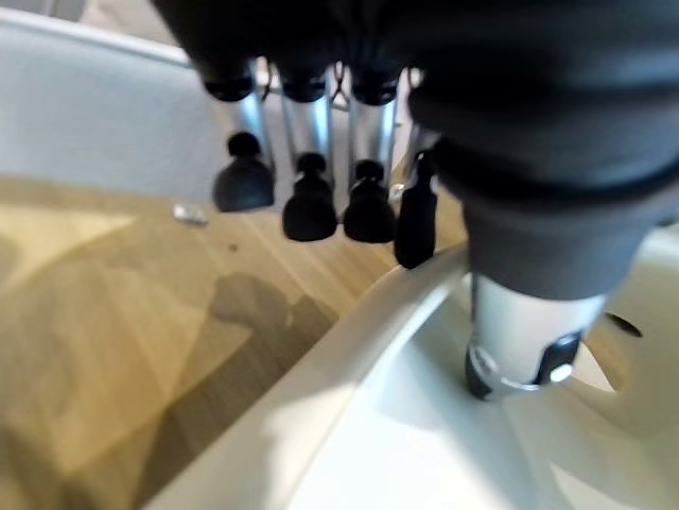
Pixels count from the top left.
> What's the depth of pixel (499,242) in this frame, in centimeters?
7.0 centimeters
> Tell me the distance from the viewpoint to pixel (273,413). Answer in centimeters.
7.7 centimeters
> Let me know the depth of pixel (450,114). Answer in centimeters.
6.0 centimeters
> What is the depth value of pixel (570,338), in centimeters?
8.3 centimeters
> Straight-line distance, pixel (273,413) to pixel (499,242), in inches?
2.5 inches
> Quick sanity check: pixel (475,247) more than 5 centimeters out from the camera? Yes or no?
Yes
